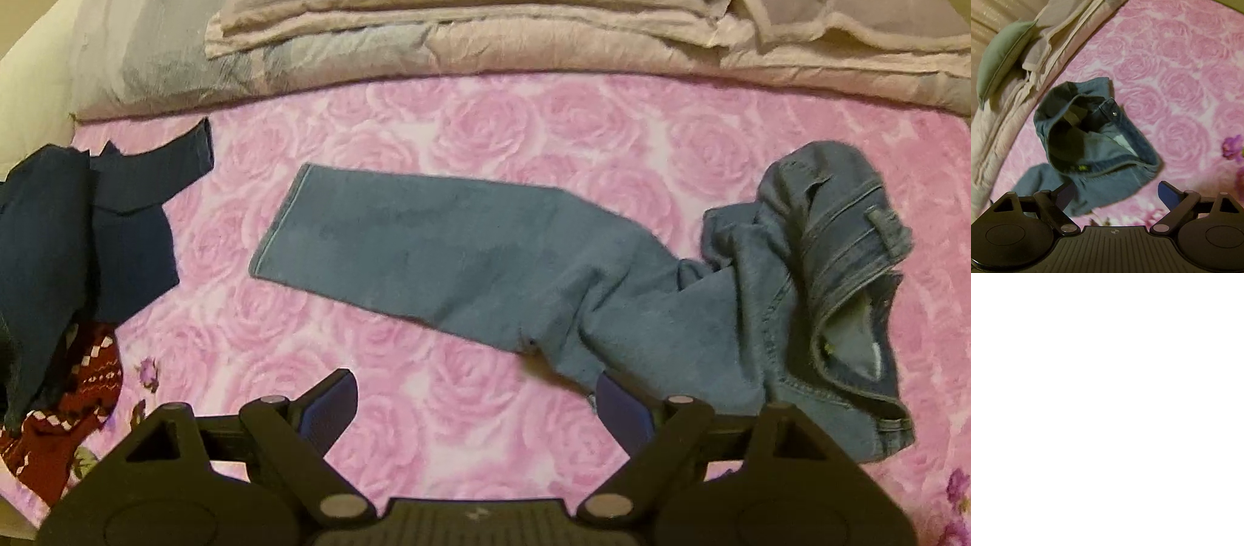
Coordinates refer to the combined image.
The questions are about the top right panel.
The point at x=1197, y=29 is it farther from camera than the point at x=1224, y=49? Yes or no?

Yes

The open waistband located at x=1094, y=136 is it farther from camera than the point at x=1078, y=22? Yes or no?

No

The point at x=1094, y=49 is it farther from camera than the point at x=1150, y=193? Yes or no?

Yes

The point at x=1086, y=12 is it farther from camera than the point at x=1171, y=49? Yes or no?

Yes

